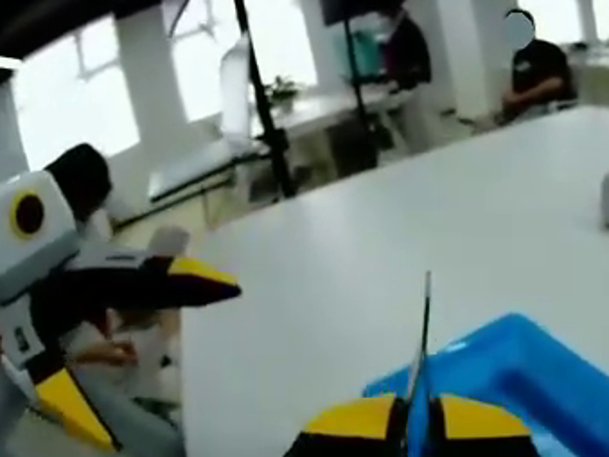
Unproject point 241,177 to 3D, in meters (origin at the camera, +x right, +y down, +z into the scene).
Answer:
(-0.395, -0.305, 2.321)

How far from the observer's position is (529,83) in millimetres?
1858

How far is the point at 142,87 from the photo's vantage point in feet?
12.55

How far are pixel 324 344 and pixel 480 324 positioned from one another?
0.481ft

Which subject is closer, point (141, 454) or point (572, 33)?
point (141, 454)

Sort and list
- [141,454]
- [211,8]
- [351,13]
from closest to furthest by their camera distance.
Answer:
[141,454] → [351,13] → [211,8]

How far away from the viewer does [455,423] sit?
0.08m

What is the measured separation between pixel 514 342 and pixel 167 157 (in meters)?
4.33

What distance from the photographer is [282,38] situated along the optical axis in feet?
12.88

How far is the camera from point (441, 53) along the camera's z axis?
408.8 cm

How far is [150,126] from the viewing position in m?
3.97

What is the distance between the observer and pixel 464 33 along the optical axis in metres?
3.26

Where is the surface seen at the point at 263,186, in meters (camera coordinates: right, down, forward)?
(-0.250, -0.243, 2.250)

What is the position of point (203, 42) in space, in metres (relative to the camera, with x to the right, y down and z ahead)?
(-1.232, -1.984, 3.795)

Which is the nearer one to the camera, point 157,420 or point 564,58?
point 157,420

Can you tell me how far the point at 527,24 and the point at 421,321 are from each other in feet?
7.46

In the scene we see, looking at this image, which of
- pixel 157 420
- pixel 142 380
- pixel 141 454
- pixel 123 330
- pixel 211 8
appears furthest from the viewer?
pixel 211 8

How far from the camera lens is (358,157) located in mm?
2849

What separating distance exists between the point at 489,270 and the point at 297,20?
13.932ft

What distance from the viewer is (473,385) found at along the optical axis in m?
0.24

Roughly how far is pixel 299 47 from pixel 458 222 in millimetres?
4045

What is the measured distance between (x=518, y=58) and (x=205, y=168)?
81.45 inches
